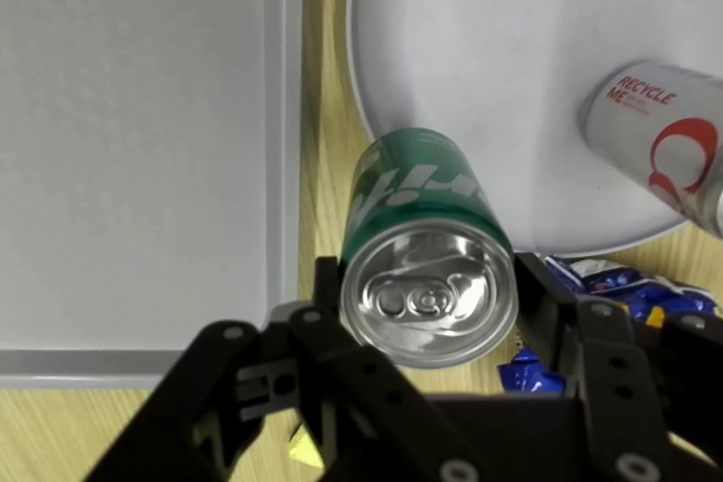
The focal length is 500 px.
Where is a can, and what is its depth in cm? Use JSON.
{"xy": [428, 304], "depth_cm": 15.1}
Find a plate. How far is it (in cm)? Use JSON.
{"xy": [480, 62], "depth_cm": 26.3}
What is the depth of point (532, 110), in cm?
27.5
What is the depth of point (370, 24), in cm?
24.7
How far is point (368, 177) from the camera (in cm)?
19.1
